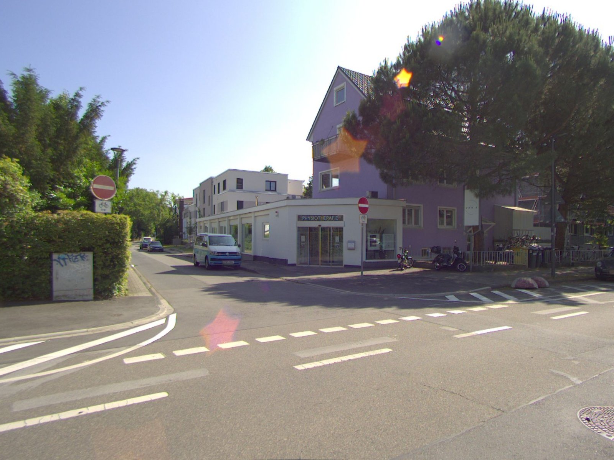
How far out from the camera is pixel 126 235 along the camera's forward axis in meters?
9.30

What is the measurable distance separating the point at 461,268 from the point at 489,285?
5.33 m

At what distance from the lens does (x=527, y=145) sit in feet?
54.4

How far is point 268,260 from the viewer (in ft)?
75.8

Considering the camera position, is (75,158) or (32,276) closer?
(32,276)

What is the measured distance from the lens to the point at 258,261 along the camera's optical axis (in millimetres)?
22926

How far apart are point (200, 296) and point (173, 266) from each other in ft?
34.9

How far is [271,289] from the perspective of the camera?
444 inches

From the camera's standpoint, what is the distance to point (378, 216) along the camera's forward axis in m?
22.7

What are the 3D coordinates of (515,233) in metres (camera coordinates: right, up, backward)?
(14.90, -0.25, -27.32)

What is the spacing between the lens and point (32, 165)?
10470mm

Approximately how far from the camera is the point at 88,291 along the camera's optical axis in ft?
28.4

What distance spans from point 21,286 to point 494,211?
28.4 metres

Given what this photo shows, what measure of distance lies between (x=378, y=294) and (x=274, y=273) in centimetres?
741

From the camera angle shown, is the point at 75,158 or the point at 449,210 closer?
the point at 75,158

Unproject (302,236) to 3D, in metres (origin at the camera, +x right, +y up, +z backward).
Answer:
(-0.27, -0.35, -20.98)

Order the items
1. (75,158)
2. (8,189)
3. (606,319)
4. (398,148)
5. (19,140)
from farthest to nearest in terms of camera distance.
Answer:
(398,148) → (75,158) → (19,140) → (8,189) → (606,319)

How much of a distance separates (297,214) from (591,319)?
15873 mm

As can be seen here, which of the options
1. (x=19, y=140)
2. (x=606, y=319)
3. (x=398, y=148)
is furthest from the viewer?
(x=398, y=148)

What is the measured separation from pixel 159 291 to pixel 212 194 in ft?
158

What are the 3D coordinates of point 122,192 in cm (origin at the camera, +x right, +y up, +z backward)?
(-620, 121, -1260)

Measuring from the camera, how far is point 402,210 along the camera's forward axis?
23.6 metres
